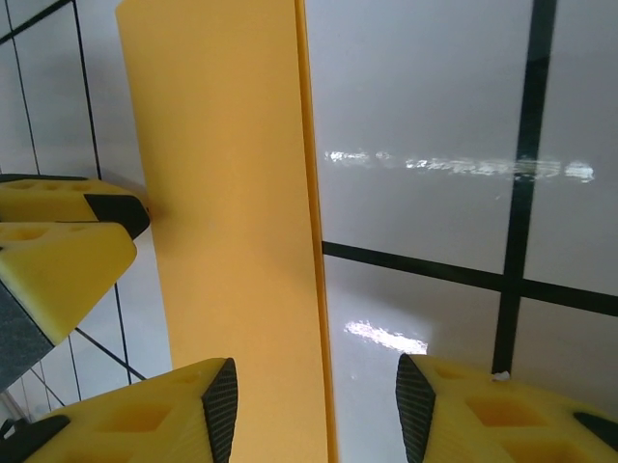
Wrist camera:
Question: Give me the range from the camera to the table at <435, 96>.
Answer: around 3.3 inches

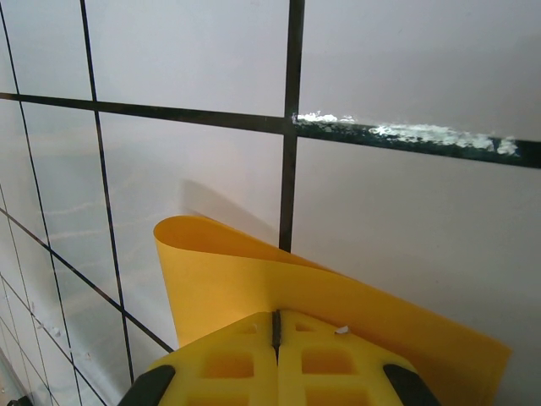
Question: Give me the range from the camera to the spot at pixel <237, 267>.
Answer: around 3.8 inches

